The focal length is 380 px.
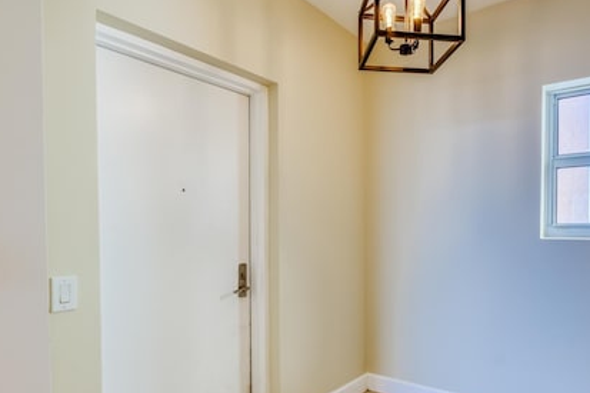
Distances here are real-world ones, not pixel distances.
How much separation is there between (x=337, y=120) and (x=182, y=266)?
1.53 metres

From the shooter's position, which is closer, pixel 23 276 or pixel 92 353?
pixel 23 276

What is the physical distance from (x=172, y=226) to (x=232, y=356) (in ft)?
2.89

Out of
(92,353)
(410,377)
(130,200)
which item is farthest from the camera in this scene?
(410,377)

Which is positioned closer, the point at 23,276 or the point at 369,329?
the point at 23,276

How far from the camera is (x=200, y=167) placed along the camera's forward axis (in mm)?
2220

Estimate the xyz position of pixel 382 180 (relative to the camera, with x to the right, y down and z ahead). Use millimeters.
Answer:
(712, -119, 3019)

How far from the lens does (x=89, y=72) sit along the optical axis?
1708 millimetres

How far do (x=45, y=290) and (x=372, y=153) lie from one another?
8.13ft

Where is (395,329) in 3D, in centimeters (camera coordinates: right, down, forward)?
(80, 106, 287)

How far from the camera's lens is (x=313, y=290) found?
2.60 m

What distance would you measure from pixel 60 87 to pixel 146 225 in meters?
0.67

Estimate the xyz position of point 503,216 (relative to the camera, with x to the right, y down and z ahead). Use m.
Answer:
(1.39, 0.13, 2.38)

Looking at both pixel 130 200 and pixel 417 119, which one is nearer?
pixel 130 200

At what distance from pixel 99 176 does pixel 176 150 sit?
0.40 meters

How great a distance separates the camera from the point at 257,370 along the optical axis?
93.0 inches

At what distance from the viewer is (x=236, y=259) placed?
2.38 meters

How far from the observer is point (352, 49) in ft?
10.0

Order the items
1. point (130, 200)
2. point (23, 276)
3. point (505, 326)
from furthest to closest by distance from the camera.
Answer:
point (505, 326) → point (130, 200) → point (23, 276)

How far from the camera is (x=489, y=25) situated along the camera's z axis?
2.55 m

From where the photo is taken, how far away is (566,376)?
6.76 feet

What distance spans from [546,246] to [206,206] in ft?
6.83

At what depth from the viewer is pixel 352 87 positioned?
3.04 meters
